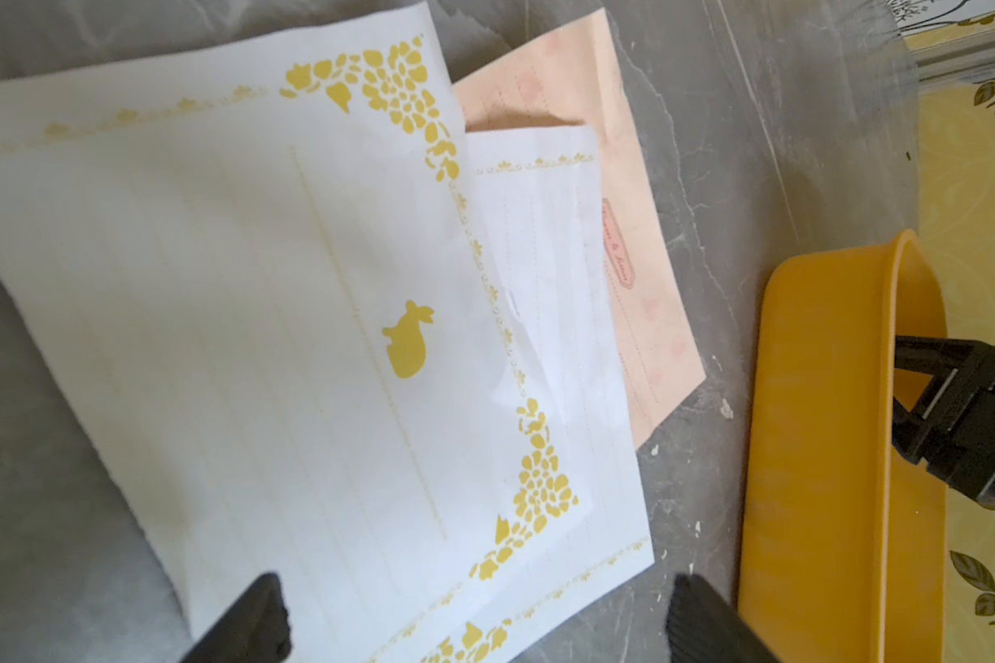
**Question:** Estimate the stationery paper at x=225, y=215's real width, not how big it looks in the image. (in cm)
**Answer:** 9.6 cm

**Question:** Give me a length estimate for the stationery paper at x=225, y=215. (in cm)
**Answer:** It comes to about 14.6 cm.

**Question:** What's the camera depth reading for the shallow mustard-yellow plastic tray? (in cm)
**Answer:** Approximately 23.9 cm.

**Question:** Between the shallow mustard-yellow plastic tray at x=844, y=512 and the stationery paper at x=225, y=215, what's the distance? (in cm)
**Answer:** Around 27.0 cm, point to point.

